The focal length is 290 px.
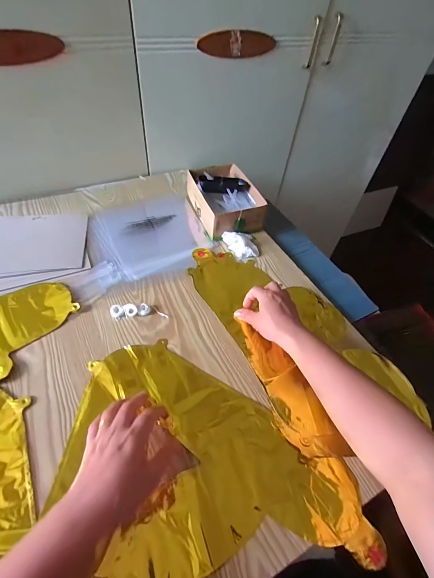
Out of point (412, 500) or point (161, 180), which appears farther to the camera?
point (161, 180)

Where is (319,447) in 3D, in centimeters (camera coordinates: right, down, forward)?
(13.7, 21.2, 39.2)

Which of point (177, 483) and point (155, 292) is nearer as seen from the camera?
point (177, 483)

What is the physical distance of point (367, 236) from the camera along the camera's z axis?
2.07 m

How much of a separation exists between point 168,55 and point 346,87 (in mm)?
970

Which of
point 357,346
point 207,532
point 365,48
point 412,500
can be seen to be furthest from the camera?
point 365,48

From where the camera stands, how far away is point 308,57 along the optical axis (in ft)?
2.45

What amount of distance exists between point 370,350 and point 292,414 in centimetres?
17.9

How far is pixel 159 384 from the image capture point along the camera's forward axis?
0.43m

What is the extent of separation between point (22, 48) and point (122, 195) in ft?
1.00

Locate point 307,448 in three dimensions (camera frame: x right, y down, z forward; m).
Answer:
(0.120, 0.211, 0.390)

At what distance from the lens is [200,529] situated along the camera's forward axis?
1.090ft

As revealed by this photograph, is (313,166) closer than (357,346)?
No

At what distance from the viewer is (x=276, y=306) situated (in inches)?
17.84

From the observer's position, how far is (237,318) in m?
0.52

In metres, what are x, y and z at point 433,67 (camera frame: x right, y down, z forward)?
(1.006, -1.029, 1.366)

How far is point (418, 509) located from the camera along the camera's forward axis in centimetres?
28.4

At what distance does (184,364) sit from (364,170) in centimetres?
137.5

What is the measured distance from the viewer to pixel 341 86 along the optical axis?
49.89 inches

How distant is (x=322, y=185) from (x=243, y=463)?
147.6 cm

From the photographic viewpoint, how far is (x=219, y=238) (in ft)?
2.07

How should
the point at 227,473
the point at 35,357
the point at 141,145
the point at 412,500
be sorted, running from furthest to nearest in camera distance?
1. the point at 141,145
2. the point at 35,357
3. the point at 227,473
4. the point at 412,500

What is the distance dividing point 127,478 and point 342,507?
0.26m
